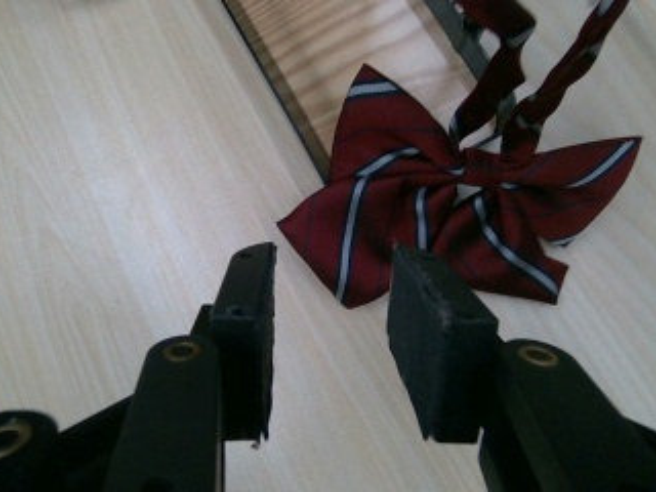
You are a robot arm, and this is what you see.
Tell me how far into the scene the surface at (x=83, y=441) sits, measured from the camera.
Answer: about 5.7 cm
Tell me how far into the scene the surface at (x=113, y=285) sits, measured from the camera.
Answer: about 24.9 cm
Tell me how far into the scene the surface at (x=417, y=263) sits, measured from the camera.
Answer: about 8.9 cm
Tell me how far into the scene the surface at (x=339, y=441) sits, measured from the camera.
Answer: about 23.5 cm
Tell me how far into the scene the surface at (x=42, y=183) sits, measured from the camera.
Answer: about 25.7 cm
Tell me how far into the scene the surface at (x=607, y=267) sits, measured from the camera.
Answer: about 23.9 cm
